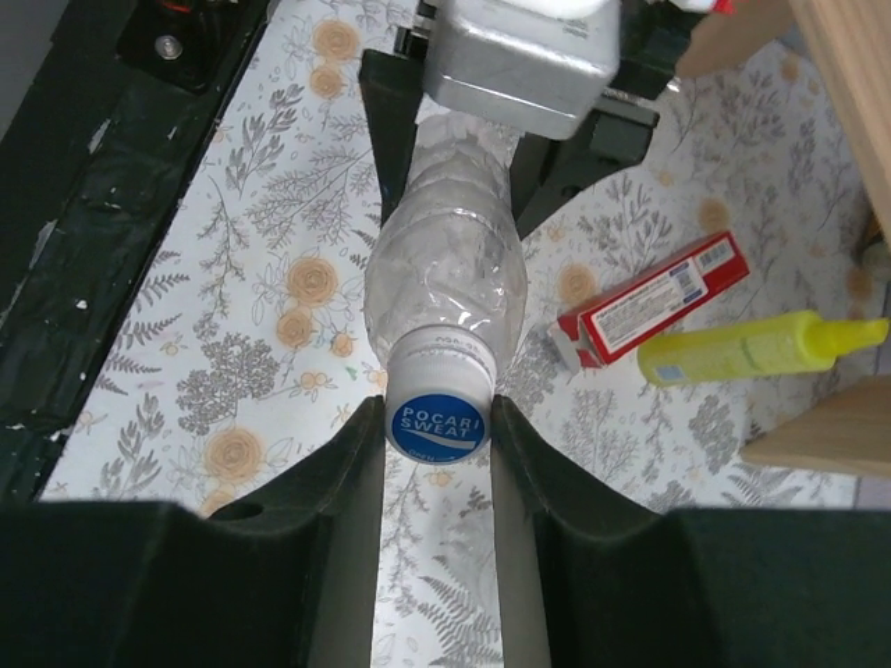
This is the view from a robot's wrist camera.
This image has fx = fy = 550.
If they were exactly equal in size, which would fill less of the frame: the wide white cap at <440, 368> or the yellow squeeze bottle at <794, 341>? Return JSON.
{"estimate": "the yellow squeeze bottle"}
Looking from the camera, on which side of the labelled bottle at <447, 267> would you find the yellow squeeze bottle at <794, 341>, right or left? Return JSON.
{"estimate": "right"}
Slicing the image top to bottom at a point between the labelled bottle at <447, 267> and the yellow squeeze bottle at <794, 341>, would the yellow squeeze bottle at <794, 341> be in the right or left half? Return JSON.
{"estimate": "right"}
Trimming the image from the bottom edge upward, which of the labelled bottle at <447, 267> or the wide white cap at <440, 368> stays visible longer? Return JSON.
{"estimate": "the labelled bottle"}
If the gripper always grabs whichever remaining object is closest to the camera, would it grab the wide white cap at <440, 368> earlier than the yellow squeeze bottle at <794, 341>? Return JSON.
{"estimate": "yes"}
